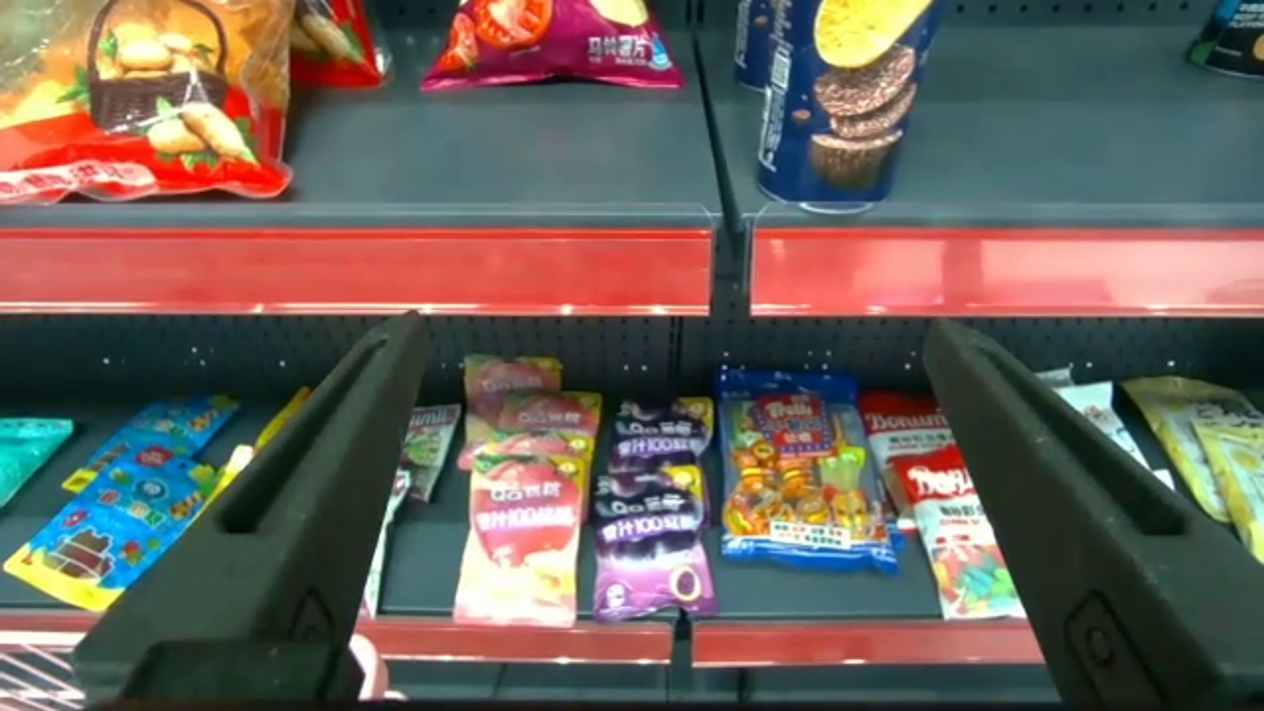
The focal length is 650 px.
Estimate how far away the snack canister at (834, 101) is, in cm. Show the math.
Physical span ≈ 6.0 cm
Opposite edges: (767, 94), (909, 109)
Span in the image = √((909 - 767)² + (109 - 94)²) = 143 px
Depth = focal length × physical span / span in the image = 650 × 6.0 / 143 = 27.3 cm
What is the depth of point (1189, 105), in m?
0.394
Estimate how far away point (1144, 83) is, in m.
0.419
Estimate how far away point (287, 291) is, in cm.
31.0
